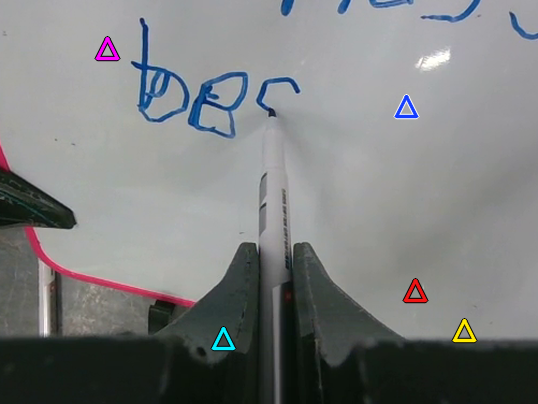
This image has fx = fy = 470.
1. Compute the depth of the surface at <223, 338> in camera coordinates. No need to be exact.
7cm
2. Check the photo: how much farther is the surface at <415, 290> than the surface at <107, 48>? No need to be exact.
7cm
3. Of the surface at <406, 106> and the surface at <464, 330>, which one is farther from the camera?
the surface at <464, 330>
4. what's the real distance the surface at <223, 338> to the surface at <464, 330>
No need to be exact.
23cm
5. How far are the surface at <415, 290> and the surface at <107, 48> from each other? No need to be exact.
19cm
